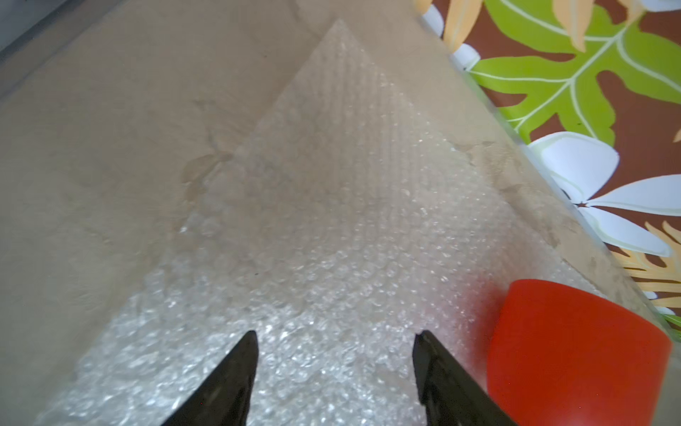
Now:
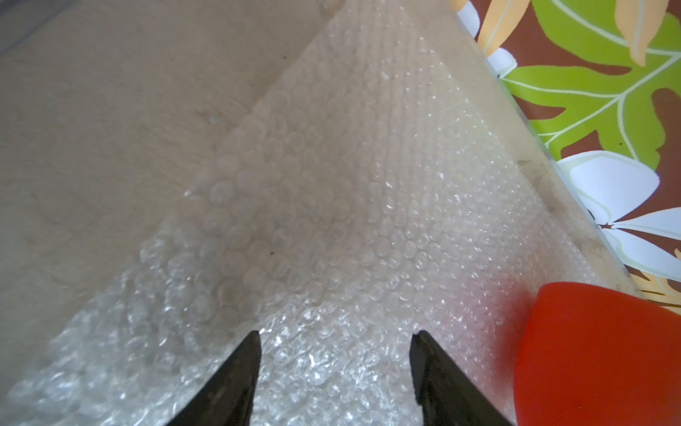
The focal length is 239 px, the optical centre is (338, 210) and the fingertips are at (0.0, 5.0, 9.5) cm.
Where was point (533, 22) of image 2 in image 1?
[487, 19]
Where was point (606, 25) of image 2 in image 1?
[547, 18]
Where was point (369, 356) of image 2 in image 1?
[347, 355]
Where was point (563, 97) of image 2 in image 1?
[524, 84]
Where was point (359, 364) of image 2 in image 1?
[338, 362]
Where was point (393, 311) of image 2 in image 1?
[368, 316]
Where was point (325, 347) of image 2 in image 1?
[306, 350]
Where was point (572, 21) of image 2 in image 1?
[519, 17]
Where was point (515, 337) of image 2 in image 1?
[488, 331]
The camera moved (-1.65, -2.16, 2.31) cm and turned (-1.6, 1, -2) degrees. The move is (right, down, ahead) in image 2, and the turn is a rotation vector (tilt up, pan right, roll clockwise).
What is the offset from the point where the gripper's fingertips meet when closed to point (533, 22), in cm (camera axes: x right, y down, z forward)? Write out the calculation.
In image 1: (487, 19)
Lens distortion: small
Corrected for the turn = (487, 19) rotated by (1.6, -1, 2) degrees = (491, 15)
Parallax in x = 491 - 533 = -42 px
Pixels from centre = 491 - 338 = 153 px
Depth = (focal length * move right - pixels from centre * move ahead) / parallax = (239 * (-1.65) - 153 * 2.31) / (-42) = (-394.35 - 353.43) / (-42) = -747.78 / (-42) = 17.8 cm
Right of the camera: about 14.6 cm
Down from the camera: about -13.2 cm
Offset = (right, down, depth) - fingertips = (14.6, -13.2, 17.8) - (0.0, 5.0, 9.5) = (14.6, -18.2, 8.3) cm
Is that point where the fingertips would close? no
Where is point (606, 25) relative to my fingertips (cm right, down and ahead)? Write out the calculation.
In image 1: (547, 18)
Lens distortion: small
Corrected for the turn = (547, 18) rotated by (1.6, -1, 2) degrees = (551, 17)
Parallax in x = 551 - 606 = -55 px
Pixels from centre = 551 - 338 = 213 px
Depth = (focal length * move right - pixels from centre * move ahead) / parallax = (239 * (-1.65) - 213 * 2.31) / (-55) = (-394.35 - 492.03) / (-55) = -886.38 / (-55) = 16.1 cm
Right of the camera: about 18.1 cm
Down from the camera: about -11.7 cm
Offset = (right, down, depth) - fingertips = (18.1, -11.7, 16.1) - (0.0, 5.0, 9.5) = (18.1, -16.7, 6.6) cm
Is that point where the fingertips would close? no
